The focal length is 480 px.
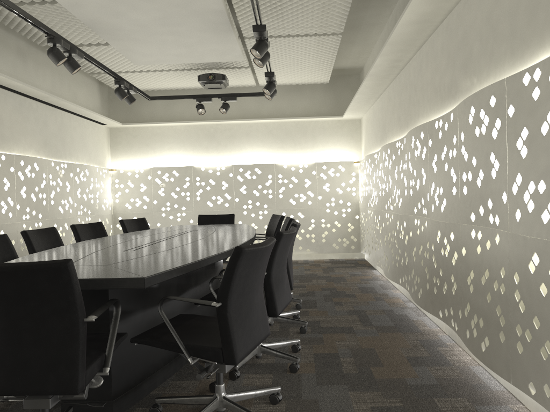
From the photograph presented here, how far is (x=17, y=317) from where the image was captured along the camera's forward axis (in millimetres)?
1536

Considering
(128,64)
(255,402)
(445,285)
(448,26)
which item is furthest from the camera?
(128,64)

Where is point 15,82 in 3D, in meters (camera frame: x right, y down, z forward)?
(-2.32, -1.10, 4.27)

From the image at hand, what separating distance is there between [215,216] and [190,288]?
2.61 m

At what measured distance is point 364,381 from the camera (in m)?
2.38

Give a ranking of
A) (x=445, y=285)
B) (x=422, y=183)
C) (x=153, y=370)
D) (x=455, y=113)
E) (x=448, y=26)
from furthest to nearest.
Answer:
(x=422, y=183)
(x=445, y=285)
(x=448, y=26)
(x=455, y=113)
(x=153, y=370)

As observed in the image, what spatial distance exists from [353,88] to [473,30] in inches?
174

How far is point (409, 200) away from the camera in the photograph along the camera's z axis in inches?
149

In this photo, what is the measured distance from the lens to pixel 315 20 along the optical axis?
14.0ft

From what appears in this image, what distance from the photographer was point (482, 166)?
229 centimetres

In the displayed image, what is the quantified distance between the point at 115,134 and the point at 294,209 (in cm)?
288

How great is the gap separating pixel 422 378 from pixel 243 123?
5.14 meters

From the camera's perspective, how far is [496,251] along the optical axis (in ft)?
7.16

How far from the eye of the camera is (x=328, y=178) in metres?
6.78

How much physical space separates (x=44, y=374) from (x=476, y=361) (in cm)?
216

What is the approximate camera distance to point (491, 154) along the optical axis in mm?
2174

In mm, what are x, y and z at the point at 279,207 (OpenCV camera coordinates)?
(58, 19, 6824)

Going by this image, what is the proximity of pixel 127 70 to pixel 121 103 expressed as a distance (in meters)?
1.43

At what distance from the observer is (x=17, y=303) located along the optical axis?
5.00 ft

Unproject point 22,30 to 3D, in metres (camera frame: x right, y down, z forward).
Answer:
(-2.27, -1.58, 4.28)

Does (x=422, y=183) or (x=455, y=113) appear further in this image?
(x=422, y=183)

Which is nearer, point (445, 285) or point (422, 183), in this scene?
point (445, 285)

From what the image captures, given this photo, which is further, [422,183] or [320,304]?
[320,304]
